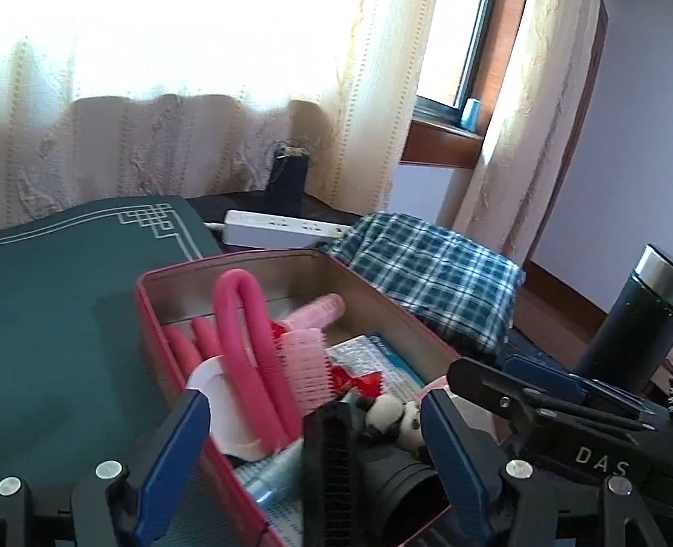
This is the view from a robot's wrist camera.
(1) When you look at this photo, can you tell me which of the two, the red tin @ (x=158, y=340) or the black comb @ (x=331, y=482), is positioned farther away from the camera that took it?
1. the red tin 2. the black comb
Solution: 1.
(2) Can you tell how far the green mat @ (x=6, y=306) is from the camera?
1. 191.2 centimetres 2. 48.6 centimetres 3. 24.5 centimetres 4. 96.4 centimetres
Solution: 3.
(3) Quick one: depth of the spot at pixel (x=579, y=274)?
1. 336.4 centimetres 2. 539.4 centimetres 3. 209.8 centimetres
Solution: 3.
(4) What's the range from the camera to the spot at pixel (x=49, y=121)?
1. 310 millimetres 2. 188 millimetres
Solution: 1.
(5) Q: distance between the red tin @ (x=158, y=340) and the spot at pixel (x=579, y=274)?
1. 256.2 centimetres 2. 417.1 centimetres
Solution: 1.
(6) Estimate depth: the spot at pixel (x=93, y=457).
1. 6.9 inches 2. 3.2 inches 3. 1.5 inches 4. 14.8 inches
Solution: 1.
